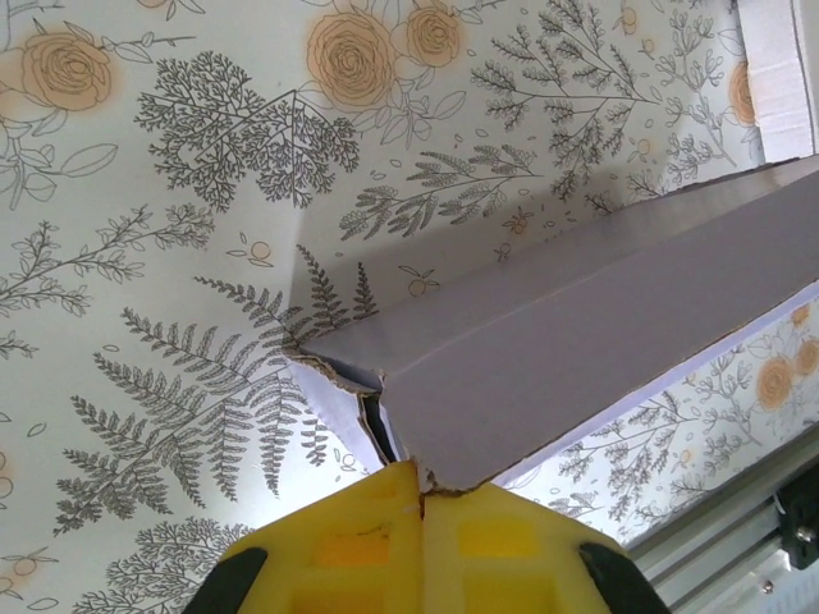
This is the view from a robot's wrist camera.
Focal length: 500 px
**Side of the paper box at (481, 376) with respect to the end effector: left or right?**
right

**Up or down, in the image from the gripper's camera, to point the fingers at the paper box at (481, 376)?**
up

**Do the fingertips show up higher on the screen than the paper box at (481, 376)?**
no

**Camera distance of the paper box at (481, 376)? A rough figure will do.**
0.10 meters

